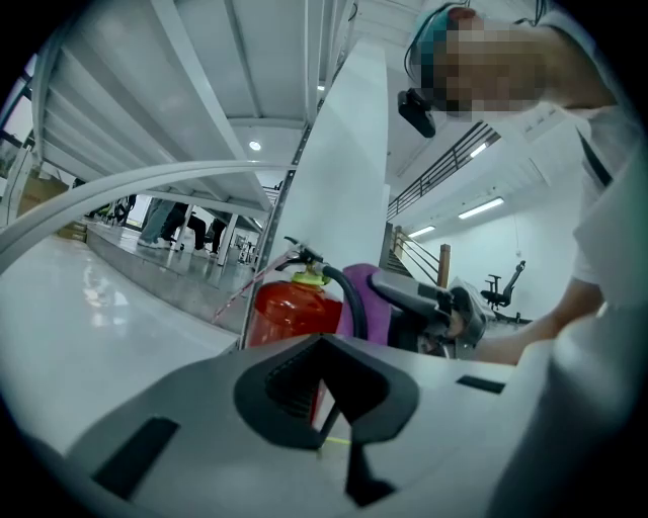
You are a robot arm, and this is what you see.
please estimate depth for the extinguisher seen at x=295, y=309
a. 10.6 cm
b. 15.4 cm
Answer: b
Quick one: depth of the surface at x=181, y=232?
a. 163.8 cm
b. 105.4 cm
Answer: a
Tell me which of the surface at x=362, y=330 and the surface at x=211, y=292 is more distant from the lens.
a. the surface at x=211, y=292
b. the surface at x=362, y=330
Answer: a
